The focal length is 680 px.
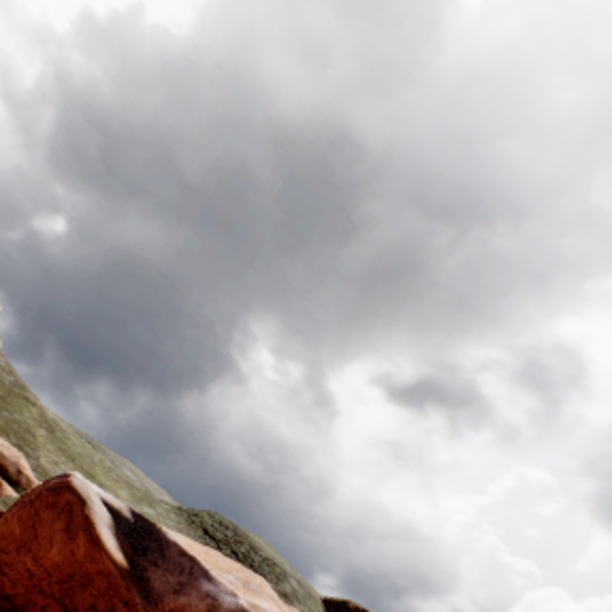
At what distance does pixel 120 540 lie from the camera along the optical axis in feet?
56.7

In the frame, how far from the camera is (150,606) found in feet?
51.2

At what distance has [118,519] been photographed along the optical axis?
1808 centimetres

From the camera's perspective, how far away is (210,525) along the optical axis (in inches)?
2417

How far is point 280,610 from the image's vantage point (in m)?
17.9

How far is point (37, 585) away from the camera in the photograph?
16765 millimetres

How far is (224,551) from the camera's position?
5640cm

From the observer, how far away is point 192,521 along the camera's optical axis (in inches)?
2389

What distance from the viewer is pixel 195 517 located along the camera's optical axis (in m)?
62.1

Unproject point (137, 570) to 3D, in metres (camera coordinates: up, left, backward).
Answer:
(-7.00, 4.45, -16.62)

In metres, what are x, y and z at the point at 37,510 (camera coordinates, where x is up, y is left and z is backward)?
(-5.69, 7.45, -17.42)
